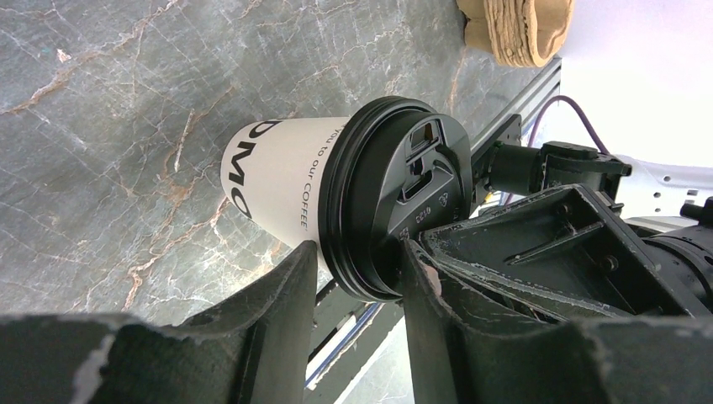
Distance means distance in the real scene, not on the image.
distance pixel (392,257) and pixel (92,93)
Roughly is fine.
approx. 15 cm

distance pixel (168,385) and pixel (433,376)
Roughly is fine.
approx. 6 cm

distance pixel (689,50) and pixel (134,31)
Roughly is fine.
approx. 70 cm

